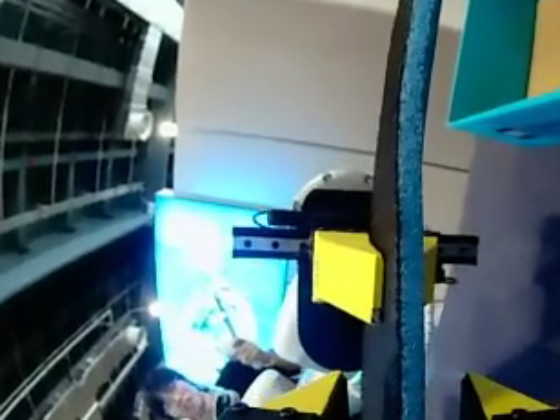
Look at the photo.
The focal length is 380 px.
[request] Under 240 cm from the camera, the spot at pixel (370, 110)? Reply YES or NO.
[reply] YES
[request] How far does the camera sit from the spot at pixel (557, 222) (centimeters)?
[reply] 41.6 cm
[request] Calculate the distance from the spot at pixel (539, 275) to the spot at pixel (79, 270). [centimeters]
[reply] 629.3 cm
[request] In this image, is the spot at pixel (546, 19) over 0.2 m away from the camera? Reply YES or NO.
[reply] YES
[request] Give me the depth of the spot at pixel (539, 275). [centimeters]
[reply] 44.4 cm
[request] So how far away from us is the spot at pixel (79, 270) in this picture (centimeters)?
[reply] 550.2 cm
